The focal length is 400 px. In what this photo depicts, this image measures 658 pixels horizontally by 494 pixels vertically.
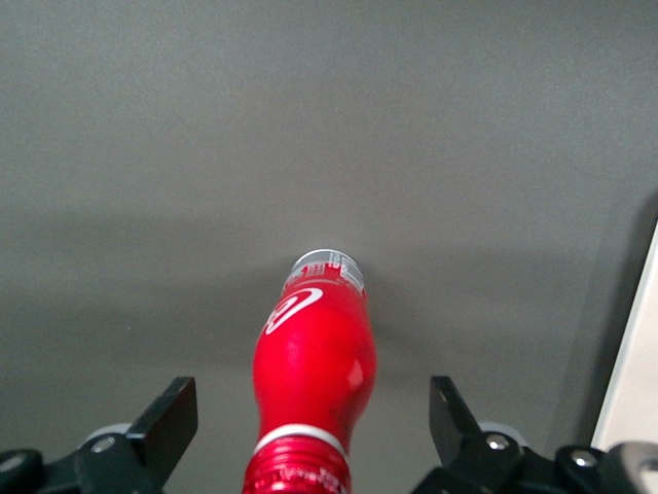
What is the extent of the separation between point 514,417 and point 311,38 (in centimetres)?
29.9

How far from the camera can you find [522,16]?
235 mm

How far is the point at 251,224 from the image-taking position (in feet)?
0.859

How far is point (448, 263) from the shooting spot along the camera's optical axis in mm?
269

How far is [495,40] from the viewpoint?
0.238m

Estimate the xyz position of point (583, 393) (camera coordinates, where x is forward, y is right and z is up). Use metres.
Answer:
(0.290, 0.185, -0.108)

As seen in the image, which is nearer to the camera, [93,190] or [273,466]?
[273,466]

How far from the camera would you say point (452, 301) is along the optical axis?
0.900 ft

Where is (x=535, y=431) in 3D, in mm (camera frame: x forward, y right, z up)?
(297, 152, -139)

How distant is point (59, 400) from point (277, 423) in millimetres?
265

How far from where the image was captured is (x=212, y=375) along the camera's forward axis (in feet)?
0.937

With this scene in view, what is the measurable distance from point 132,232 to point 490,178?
0.783ft

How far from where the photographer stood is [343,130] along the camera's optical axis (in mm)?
249

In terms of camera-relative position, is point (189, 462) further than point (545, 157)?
Yes

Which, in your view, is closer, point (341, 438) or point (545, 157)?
point (341, 438)

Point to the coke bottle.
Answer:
(314,364)

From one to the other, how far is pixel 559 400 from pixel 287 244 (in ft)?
0.760

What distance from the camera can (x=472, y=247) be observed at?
10.47 inches
